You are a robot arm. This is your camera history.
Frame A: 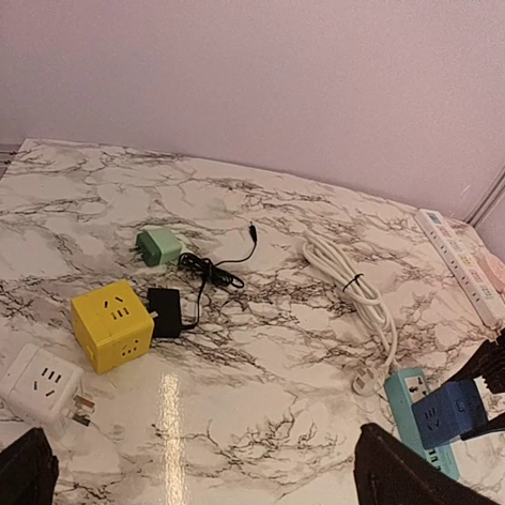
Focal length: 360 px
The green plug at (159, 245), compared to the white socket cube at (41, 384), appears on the right side in the image.
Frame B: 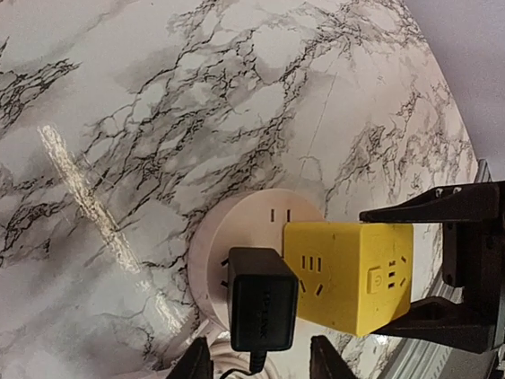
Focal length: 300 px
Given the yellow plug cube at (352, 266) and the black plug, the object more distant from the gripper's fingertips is the yellow plug cube.
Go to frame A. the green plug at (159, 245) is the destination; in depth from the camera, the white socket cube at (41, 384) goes farther
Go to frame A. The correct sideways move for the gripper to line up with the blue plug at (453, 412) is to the right.
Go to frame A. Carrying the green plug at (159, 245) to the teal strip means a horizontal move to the right in the frame.
